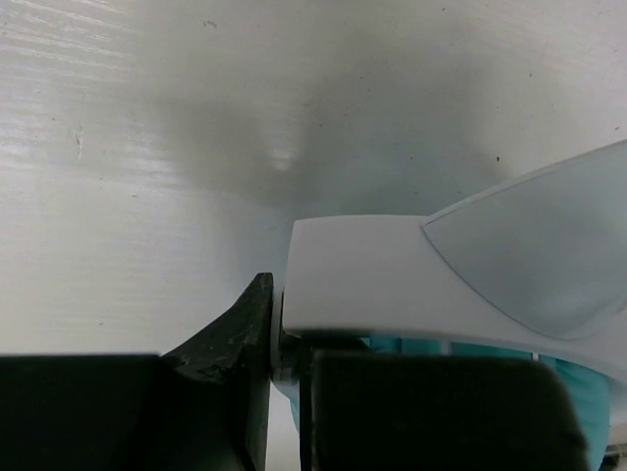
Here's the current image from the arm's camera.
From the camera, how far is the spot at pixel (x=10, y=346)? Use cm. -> 18.2 cm
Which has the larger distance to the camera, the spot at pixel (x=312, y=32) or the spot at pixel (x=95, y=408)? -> The spot at pixel (x=312, y=32)
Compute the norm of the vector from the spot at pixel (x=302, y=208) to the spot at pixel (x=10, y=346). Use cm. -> 14.5 cm
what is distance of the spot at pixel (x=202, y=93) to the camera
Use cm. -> 13.7 cm
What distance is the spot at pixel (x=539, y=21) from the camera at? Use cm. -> 14.9 cm
